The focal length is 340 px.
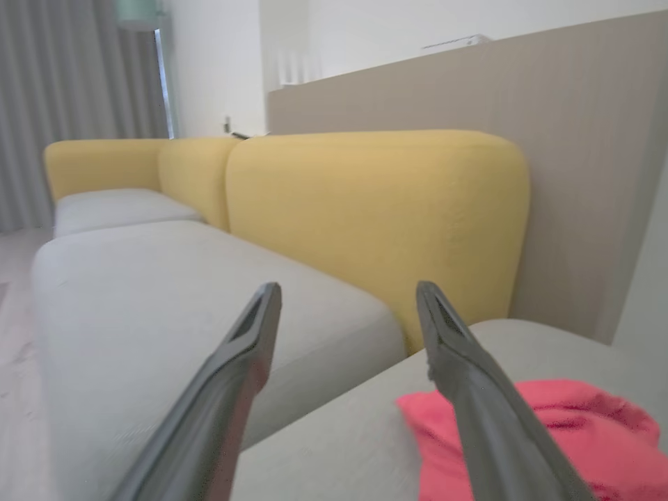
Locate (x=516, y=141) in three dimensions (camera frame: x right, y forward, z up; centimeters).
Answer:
(43.0, 79.1, 25.7)

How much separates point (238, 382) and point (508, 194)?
0.725 meters

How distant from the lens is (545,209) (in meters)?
0.763

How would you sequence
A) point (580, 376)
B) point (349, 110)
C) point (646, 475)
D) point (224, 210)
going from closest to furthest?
point (646, 475) → point (580, 376) → point (349, 110) → point (224, 210)

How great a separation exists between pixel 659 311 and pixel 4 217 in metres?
3.824

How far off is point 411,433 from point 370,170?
0.564 m

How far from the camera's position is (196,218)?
5.211ft

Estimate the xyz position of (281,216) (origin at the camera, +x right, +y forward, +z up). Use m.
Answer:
(-0.167, 1.102, 0.107)

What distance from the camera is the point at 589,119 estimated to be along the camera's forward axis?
669mm

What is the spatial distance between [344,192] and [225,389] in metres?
0.776

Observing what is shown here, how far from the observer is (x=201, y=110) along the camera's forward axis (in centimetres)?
240.3

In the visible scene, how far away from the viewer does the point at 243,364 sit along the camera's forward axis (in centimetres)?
7.4

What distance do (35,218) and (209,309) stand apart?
3.039m

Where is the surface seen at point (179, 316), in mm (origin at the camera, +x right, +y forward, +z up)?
(-261, 578, -113)

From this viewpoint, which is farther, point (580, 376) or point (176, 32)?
point (176, 32)

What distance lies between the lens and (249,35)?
1682mm

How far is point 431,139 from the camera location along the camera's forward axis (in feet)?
2.221

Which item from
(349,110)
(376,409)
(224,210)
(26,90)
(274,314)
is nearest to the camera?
(274,314)

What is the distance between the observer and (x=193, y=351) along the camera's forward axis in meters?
0.491

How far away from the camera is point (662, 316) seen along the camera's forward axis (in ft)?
2.647

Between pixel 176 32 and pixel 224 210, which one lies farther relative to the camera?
pixel 176 32

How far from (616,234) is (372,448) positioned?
2.246ft

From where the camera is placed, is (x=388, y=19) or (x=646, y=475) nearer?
(x=646, y=475)
